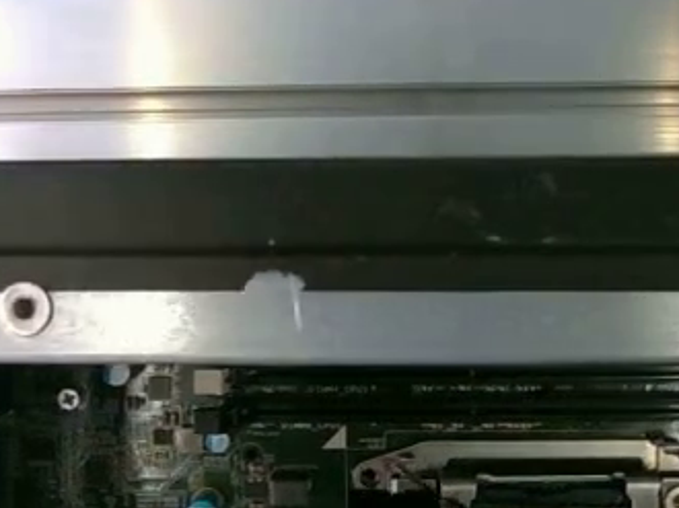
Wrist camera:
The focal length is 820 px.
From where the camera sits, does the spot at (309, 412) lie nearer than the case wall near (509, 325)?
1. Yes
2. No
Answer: 2. No
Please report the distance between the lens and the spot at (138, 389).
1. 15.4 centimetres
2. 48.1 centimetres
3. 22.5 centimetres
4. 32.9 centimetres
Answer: 3. 22.5 centimetres
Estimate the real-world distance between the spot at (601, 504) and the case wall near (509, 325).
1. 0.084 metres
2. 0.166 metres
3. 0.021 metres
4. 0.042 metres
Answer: 2. 0.166 metres
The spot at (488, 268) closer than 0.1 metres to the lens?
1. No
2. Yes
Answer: 2. Yes
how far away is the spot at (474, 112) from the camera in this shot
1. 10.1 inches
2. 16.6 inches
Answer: 1. 10.1 inches
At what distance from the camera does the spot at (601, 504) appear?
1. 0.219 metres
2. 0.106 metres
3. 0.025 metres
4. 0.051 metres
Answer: 1. 0.219 metres
